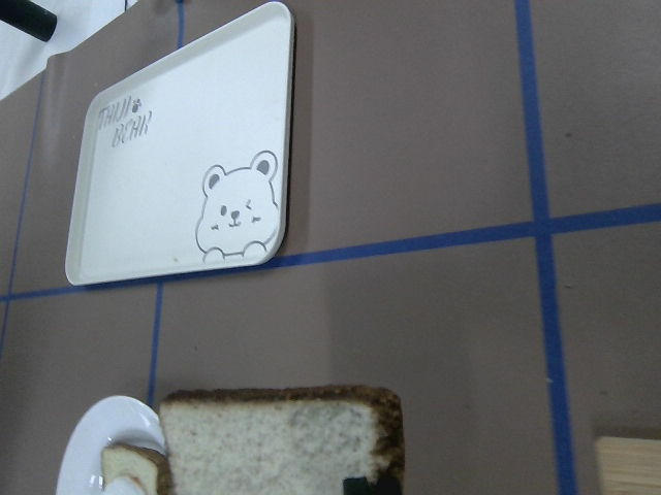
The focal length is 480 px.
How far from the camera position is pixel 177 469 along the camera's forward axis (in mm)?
187

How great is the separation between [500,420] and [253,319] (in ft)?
0.742

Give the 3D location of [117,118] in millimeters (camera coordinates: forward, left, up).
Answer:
(650, 292, 175)

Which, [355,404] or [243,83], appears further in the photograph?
[243,83]

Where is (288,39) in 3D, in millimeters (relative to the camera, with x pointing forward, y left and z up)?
(468, 42, 202)

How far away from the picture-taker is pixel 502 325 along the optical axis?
304 millimetres

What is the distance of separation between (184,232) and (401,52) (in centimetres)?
28.7

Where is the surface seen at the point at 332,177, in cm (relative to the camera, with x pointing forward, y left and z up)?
(40.9, 0.0, 5.9)

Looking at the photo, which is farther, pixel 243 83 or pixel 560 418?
pixel 243 83

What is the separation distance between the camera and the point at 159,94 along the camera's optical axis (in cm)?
59.8

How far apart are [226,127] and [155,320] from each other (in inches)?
8.72

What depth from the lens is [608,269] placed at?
27.5 cm

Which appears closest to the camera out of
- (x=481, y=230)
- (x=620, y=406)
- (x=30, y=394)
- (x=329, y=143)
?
(x=620, y=406)

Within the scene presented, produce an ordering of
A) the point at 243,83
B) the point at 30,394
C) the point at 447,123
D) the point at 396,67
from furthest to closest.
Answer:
the point at 30,394
the point at 243,83
the point at 396,67
the point at 447,123

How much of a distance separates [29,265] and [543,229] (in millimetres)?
739

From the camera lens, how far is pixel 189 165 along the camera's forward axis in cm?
53.1

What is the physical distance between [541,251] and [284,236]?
217 millimetres

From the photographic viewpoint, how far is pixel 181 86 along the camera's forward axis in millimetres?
572

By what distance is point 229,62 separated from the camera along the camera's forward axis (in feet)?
1.718

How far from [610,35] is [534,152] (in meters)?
0.084

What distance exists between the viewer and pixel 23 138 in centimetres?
84.8

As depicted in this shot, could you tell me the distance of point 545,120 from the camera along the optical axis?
1.027 feet

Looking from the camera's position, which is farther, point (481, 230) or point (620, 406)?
point (481, 230)
